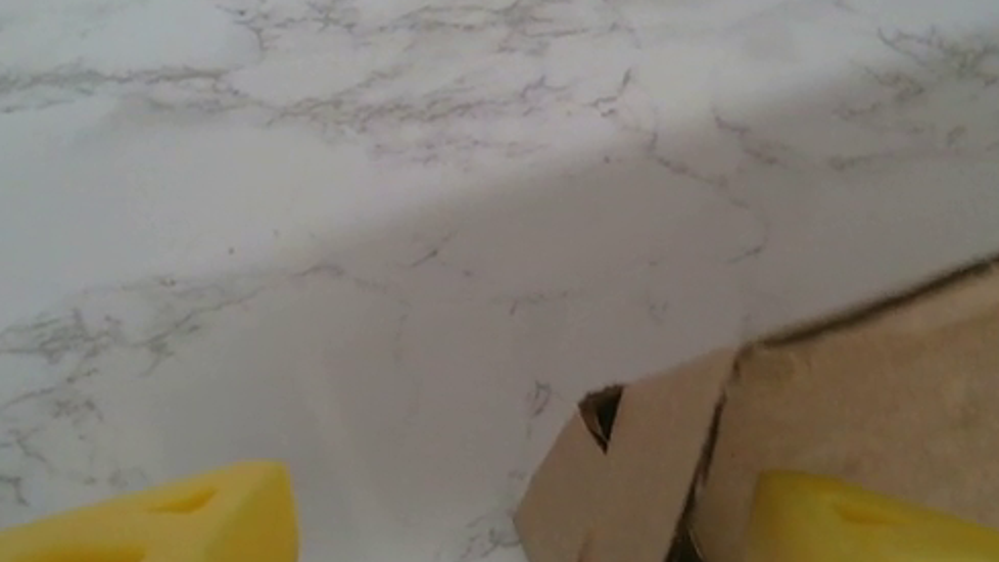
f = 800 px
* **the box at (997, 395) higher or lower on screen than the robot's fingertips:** Higher.
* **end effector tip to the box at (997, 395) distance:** 3 in.
